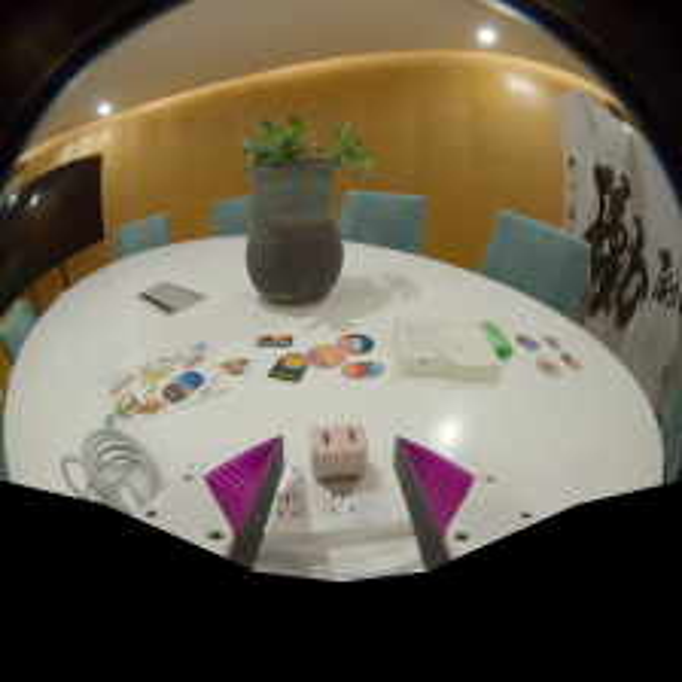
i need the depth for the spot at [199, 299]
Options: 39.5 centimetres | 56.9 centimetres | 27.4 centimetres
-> 56.9 centimetres
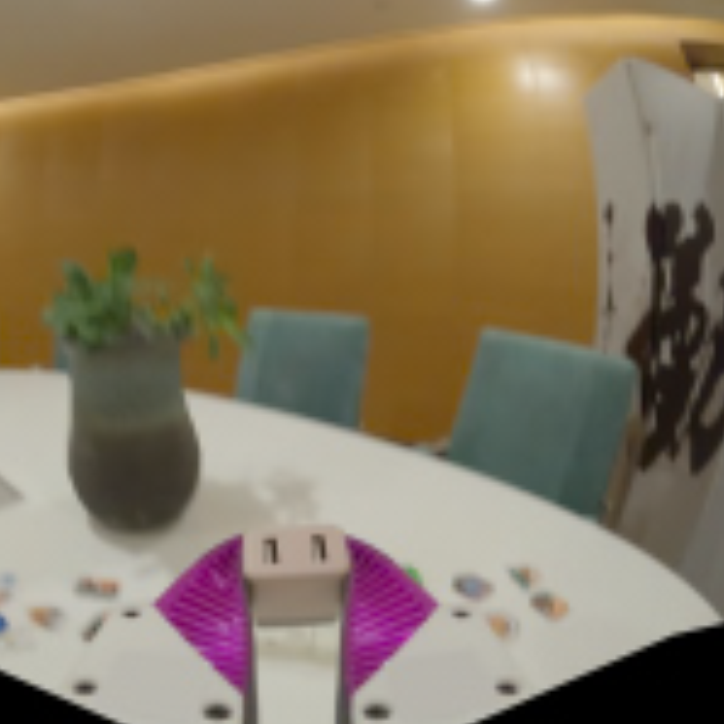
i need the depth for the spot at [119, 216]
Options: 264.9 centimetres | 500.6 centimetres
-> 264.9 centimetres
